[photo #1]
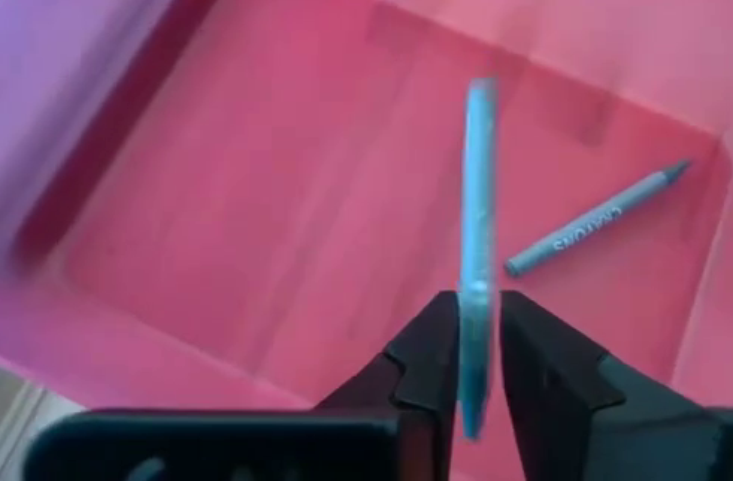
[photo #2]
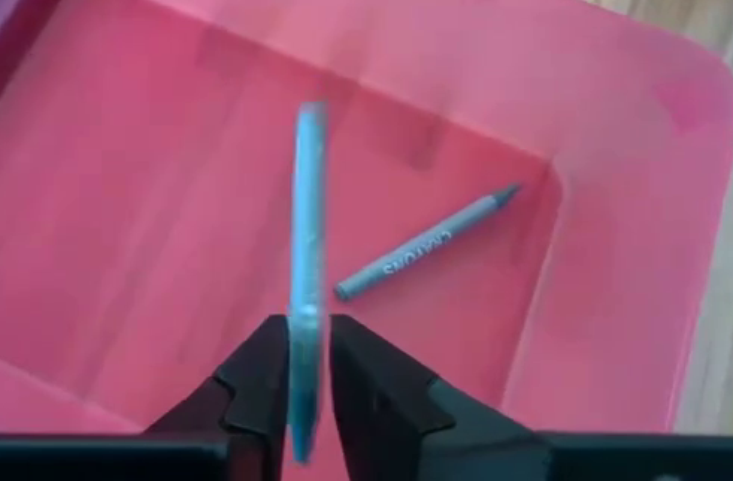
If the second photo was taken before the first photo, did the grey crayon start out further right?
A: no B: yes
A
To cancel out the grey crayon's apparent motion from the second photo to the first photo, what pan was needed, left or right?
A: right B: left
A
